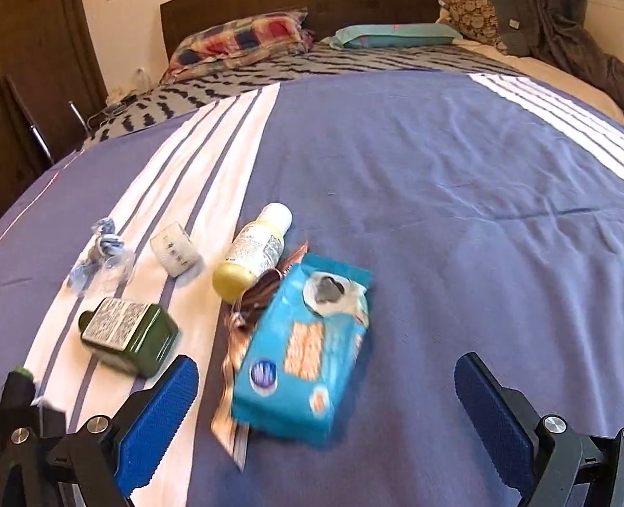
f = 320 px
**Question:** Report the depth value at the surface at (233, 70). Report lengths in inches.
**Answer:** 45.0 inches

**Question:** Please tell me the depth of the surface at (166, 59) as seen from the camera. Report lengths in inches.
**Answer:** 57.5 inches

**Question:** Need depth of the surface at (218, 15) from the camera. Report lengths in inches.
**Answer:** 50.8 inches

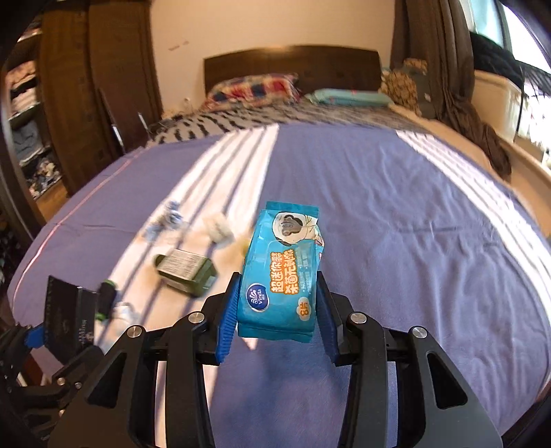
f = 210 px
**Question:** Report the depth value at the surface at (248, 308). Report lengths in inches.
**Answer:** 4.0 inches

**Question:** Please tell me the depth of the surface at (215, 80) as seen from the camera. Report lengths in inches.
**Answer:** 56.3 inches

**Question:** Need depth of the surface at (113, 269) from the camera. Report lengths in inches.
**Answer:** 9.5 inches

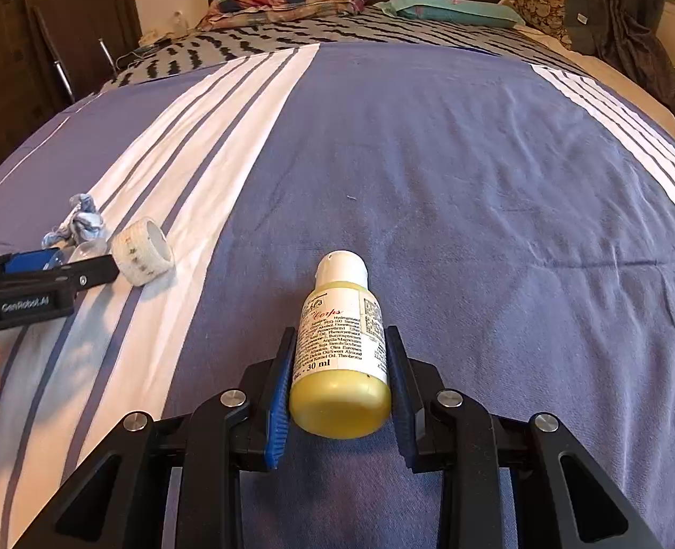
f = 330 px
**Question:** Report the depth value at the surface at (352, 176). Report lengths in inches.
**Answer:** 8.9 inches

**Question:** Please tell me the depth of the surface at (470, 147) as seen from the camera. Report lengths in inches.
**Answer:** 10.0 inches

**Question:** Need depth of the surface at (124, 392) from the camera. Report lengths in inches.
**Answer:** 5.1 inches

